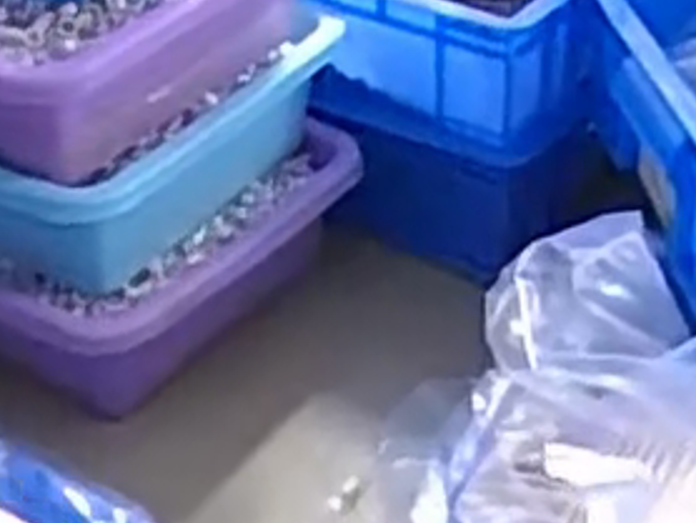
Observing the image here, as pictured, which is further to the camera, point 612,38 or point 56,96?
point 612,38

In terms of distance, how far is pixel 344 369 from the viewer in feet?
3.96

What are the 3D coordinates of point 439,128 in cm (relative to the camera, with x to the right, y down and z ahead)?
(6.5, -9.5, 115.5)

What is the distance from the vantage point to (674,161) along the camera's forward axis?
96.8 cm

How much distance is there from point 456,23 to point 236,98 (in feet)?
0.55

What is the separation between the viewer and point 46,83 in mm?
886

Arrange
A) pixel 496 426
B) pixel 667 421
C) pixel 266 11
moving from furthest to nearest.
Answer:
pixel 266 11, pixel 496 426, pixel 667 421

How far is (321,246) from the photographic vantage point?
48.33 inches

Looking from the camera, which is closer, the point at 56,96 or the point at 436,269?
the point at 56,96

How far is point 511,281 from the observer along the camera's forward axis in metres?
0.89

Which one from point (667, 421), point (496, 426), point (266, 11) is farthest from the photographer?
point (266, 11)

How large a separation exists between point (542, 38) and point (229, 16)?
230 mm

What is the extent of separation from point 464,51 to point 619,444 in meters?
0.39

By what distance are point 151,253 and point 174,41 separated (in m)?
0.15

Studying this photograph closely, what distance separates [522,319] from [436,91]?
287mm

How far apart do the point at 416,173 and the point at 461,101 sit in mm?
74

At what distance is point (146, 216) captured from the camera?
3.309 feet

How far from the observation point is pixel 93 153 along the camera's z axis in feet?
3.28

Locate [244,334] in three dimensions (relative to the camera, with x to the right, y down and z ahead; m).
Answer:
(-0.079, 0.055, 1.218)

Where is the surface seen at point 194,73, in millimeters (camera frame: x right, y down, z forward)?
(-97, -118, 1003)

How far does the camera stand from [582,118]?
3.641ft

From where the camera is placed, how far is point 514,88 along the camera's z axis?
1.11 meters

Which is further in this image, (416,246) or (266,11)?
(416,246)
